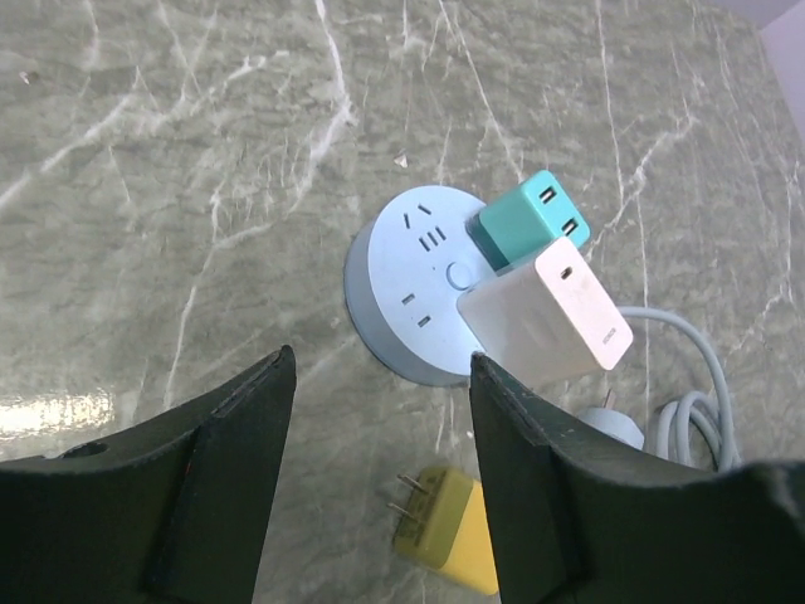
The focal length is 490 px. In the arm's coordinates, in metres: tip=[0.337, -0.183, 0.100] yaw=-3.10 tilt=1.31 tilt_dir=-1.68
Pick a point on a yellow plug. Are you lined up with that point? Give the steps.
Yellow plug: pixel (443, 531)
Going straight down, the gripper lands at: (296, 407)
Gap right in the image ≈ 0.060 m
Gap up in the image ≈ -0.050 m
Image right, in the arm's axes = (cos(yaw), sin(yaw)) = (cos(-3.10), sin(-3.10)) = (-0.999, -0.042)
Image up, in the arm's axes = (-sin(yaw), cos(yaw)) = (0.042, -0.999)
Move = gap right × image right + gap up × image up = 0.060 × (-0.999, -0.042) + (-0.050) × (0.042, -0.999) = (-0.062, 0.047) m
Target = tip + move = (0.337, -0.183) + (-0.062, 0.047) = (0.275, -0.136) m
Distance to move = √((-0.062)² + 0.047²) = 0.078 m
Lined up (within 0.02 m)? 0.078 ≥ 0.02, so no
